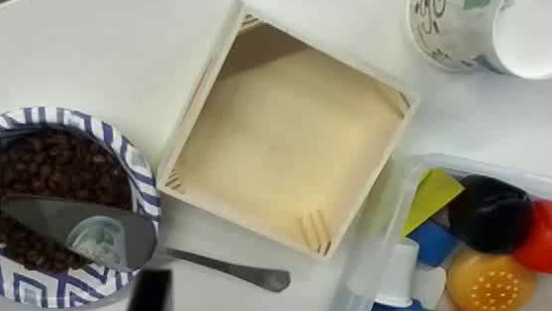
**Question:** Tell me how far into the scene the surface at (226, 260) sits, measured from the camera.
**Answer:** approx. 22.0 inches

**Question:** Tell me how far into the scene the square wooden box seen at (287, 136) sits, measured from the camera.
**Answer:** approx. 21.1 inches

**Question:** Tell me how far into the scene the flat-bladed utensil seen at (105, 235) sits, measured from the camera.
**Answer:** approx. 20.5 inches

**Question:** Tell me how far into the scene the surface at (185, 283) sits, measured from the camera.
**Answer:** approx. 22.1 inches

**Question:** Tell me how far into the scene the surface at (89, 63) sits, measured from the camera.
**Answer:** approx. 20.0 inches

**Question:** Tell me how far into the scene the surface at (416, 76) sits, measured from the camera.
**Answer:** approx. 21.2 inches

